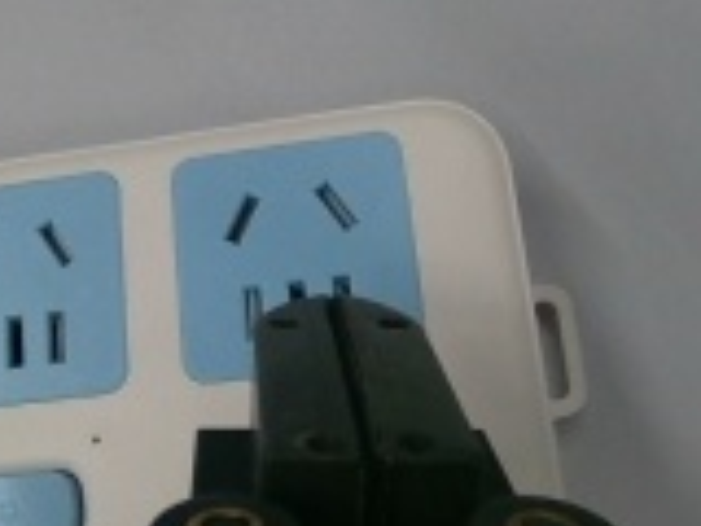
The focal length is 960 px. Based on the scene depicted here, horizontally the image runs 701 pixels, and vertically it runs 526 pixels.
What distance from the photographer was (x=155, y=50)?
0.590 ft

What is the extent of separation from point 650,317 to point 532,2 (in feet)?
0.197

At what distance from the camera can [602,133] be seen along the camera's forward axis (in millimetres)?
169

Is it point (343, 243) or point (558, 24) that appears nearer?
point (343, 243)

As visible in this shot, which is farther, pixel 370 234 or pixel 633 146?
pixel 633 146

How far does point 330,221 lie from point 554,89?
0.184 feet

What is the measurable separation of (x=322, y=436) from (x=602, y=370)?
9.3 cm

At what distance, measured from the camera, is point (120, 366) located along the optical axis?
0.133 metres

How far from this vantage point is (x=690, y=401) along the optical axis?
15.6 cm

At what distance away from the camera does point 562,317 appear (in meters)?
0.158

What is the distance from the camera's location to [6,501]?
129mm

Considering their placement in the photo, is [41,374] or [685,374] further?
[685,374]

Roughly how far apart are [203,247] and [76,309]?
2.1 centimetres

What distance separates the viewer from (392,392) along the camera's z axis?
81 mm

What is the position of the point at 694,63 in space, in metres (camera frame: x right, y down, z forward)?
(0.058, -0.034, 0.172)

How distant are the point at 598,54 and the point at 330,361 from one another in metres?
0.107

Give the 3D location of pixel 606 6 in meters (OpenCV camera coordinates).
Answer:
(0.044, -0.045, 0.176)

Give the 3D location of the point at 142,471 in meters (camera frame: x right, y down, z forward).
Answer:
(-0.029, 0.029, 0.129)

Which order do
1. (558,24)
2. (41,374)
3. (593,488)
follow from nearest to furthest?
(41,374)
(593,488)
(558,24)

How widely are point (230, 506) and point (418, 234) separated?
74 millimetres

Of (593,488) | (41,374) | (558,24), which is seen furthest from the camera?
(558,24)

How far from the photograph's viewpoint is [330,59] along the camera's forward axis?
17.7 centimetres

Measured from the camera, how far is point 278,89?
175mm
